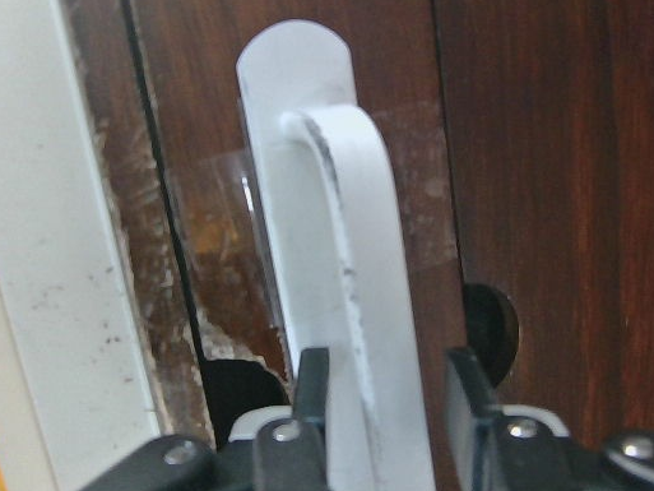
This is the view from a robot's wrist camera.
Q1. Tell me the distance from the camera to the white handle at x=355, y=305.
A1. 13.2 centimeters.

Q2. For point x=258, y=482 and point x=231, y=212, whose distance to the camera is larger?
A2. Point x=231, y=212.

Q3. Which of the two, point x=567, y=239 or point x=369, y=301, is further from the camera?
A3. Point x=567, y=239.

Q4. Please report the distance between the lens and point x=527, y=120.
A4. 18.1 centimeters.

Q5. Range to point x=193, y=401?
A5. 16.0 centimeters.

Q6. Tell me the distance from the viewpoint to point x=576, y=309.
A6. 20.0 centimeters.

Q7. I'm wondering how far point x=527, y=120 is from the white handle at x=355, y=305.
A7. 9.0 centimeters.

